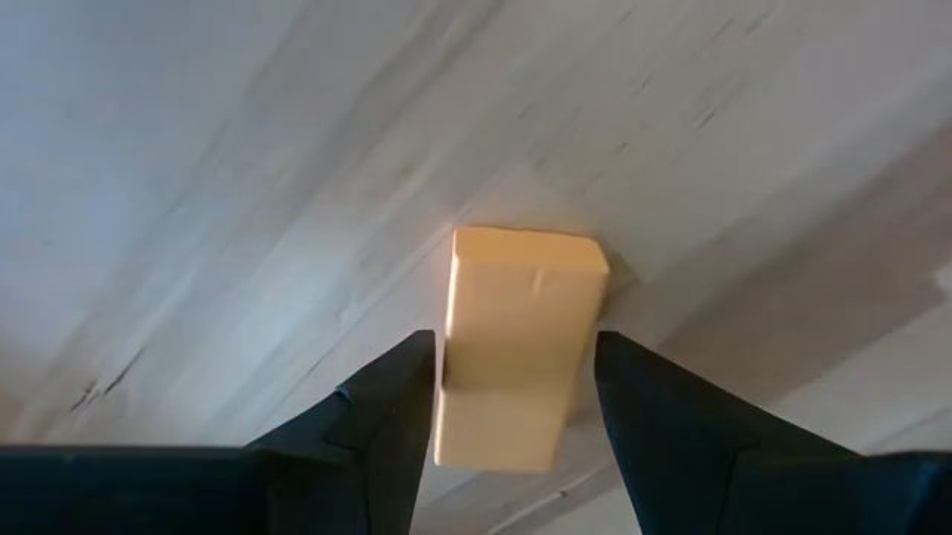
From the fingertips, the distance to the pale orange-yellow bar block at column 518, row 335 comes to 0.014 m.
